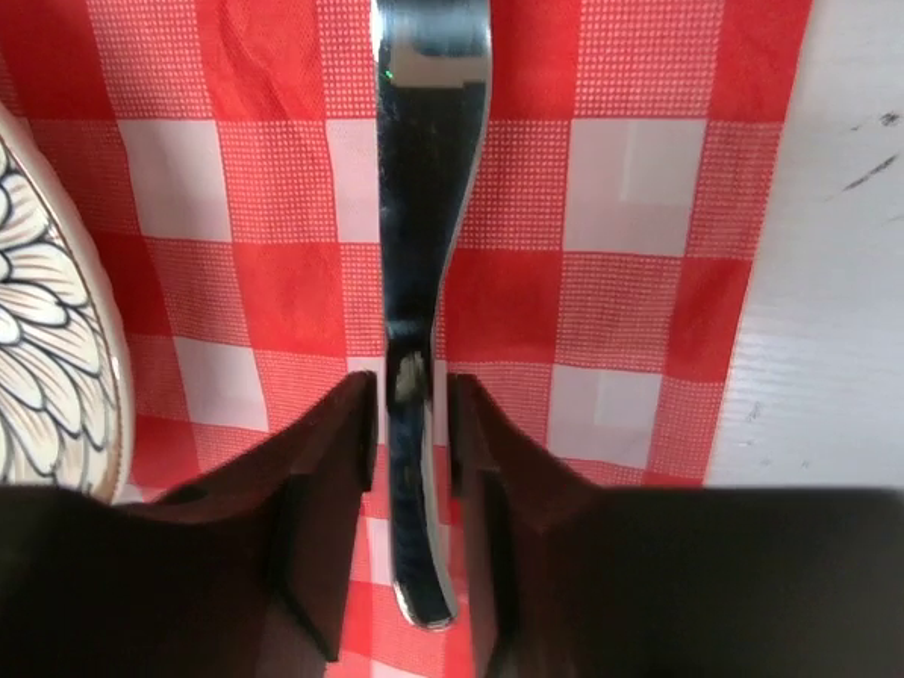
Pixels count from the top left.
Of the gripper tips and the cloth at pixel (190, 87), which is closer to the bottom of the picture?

The gripper tips are closer to the bottom edge than the cloth at pixel (190, 87).

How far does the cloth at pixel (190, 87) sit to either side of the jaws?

Looks like 5.4 cm to the left.

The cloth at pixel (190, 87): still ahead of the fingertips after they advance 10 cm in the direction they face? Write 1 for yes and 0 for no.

0

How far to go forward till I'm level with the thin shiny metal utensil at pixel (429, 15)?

Estimated 2.8 cm.

